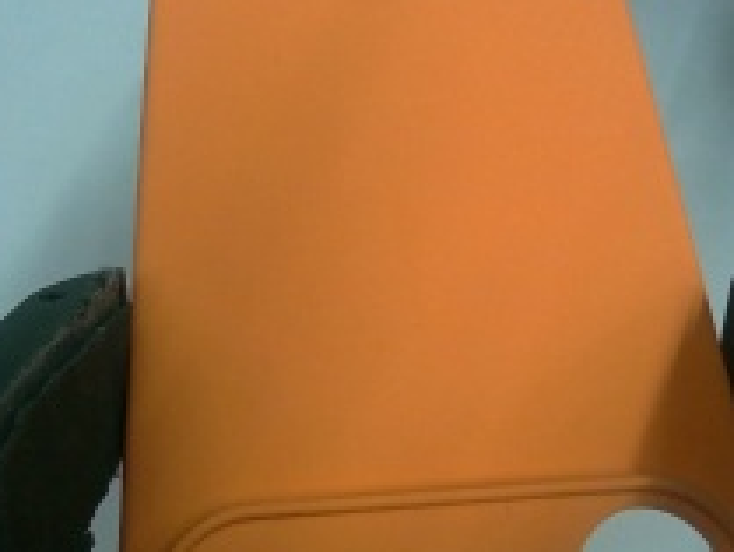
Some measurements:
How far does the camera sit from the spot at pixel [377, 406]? 8.3 cm
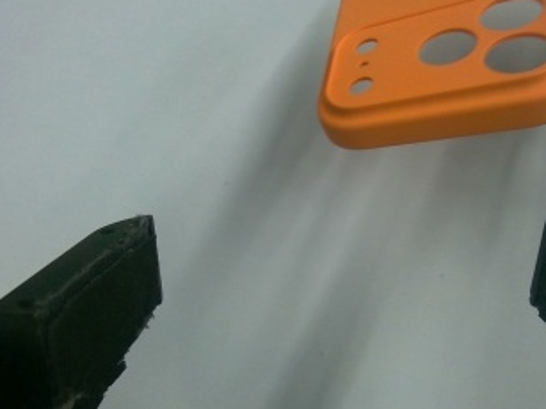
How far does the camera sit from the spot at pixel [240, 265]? 20.1 cm
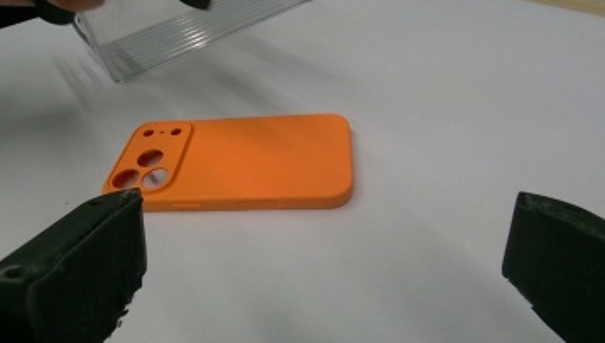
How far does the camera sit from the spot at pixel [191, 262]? 19.3 cm
